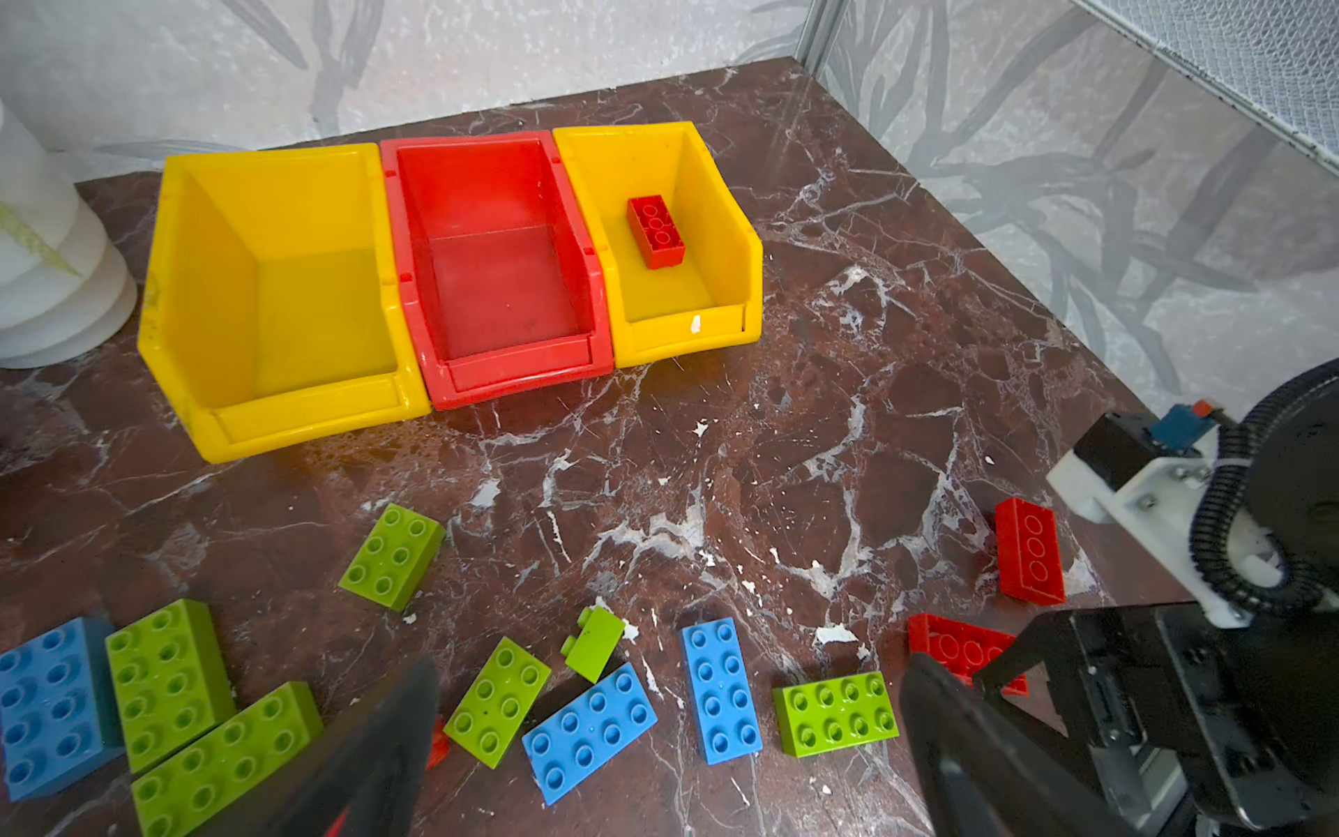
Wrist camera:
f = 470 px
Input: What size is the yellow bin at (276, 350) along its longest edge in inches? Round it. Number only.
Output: 7
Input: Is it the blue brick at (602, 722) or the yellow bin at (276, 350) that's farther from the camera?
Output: yellow bin
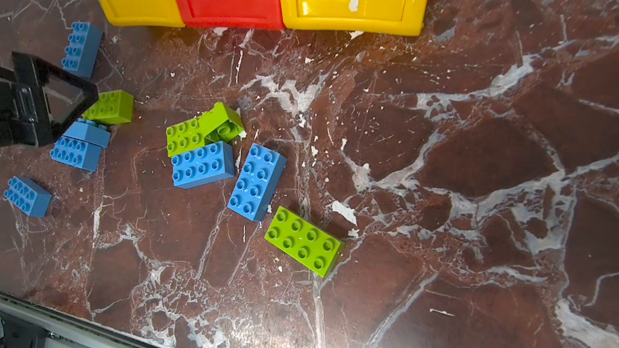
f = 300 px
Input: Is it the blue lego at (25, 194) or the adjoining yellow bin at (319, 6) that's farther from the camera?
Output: blue lego
